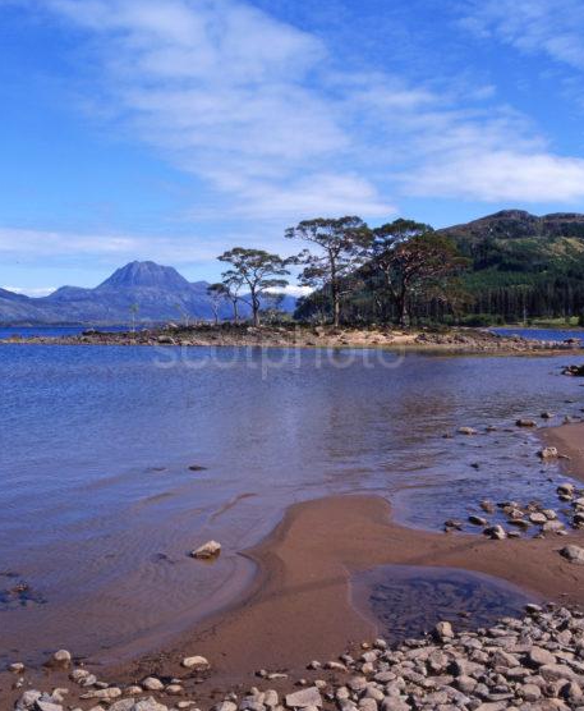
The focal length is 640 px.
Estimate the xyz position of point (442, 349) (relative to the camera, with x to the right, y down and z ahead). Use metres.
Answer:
(17.98, -0.66, 76.84)

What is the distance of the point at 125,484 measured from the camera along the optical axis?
16.1 meters

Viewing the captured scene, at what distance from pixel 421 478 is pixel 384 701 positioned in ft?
35.6

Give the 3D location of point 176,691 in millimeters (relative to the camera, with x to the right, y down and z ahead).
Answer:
(-1277, 3724, 7105)

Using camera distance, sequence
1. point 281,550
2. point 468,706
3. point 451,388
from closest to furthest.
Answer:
1. point 468,706
2. point 281,550
3. point 451,388

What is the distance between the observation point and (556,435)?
75.5ft

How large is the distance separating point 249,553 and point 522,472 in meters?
9.22

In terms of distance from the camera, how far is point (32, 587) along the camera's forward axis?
10.0 metres

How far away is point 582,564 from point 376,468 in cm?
778

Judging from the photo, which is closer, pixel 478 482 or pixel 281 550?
pixel 281 550

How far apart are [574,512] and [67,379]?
1399 inches

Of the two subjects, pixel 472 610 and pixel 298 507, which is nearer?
pixel 472 610

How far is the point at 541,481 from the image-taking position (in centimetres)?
1680

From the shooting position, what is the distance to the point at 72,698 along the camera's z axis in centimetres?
692

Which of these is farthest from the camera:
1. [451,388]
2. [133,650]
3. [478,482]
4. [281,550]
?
[451,388]

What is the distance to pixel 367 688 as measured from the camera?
6892 mm

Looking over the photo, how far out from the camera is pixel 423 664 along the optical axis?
293 inches

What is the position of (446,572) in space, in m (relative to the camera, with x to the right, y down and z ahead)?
(2.59, 3.63, 10.81)

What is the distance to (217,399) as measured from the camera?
32789mm

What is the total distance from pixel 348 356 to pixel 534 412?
123 ft

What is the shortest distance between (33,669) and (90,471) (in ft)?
32.5

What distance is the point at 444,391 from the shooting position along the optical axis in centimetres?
3670

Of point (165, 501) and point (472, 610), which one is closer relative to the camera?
point (472, 610)
